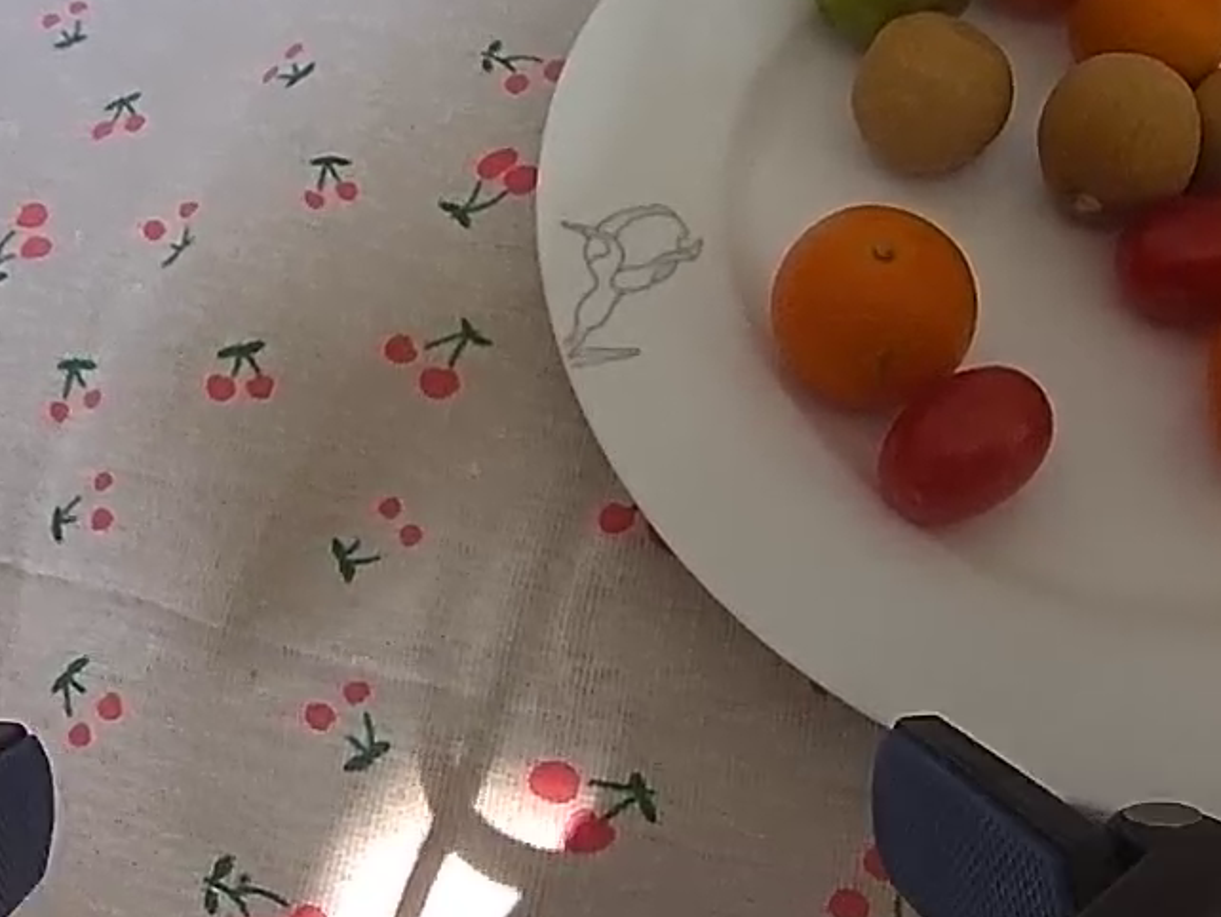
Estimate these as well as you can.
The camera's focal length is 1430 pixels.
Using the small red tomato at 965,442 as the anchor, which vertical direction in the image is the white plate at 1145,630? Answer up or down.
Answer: down
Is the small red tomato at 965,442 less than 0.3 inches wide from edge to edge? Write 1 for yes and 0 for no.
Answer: 0
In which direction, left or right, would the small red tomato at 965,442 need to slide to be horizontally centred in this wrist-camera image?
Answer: left
